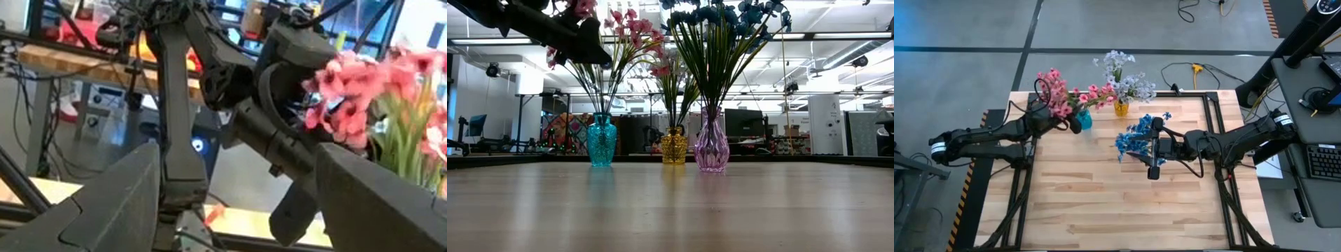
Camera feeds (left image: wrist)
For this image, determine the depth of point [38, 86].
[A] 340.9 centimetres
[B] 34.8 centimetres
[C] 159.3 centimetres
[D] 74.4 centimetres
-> C
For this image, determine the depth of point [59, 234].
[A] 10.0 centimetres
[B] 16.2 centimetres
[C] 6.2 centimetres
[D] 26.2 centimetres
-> C
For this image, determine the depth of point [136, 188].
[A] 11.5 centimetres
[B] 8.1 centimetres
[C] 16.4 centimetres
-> B
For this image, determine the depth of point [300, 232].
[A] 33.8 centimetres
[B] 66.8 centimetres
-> A
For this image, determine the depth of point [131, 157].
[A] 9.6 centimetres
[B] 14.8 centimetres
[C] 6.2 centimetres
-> A
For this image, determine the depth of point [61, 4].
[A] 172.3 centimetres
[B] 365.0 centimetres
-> A
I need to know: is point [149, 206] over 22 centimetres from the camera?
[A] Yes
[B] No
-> B
